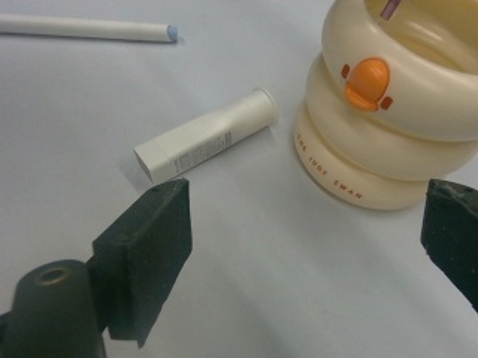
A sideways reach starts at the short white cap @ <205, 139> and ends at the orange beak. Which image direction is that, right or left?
right
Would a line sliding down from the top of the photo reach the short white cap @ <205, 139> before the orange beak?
no
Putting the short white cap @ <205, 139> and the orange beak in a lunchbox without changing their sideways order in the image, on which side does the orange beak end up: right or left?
right
